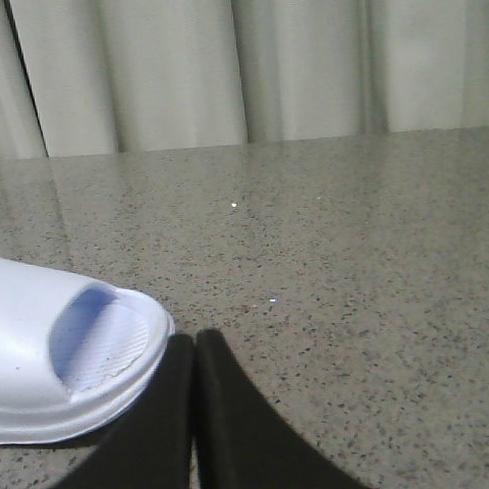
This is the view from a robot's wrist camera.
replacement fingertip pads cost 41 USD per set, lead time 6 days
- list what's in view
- white slipper, speckled surface, pale curtain-like backdrop, dark gripper
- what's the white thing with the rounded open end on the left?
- It looks like a white slipper.
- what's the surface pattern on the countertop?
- It has a fine speckled pattern, like granite.
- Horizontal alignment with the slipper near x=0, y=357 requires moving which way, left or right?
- Left
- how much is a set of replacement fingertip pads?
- A set costs 41 USD.
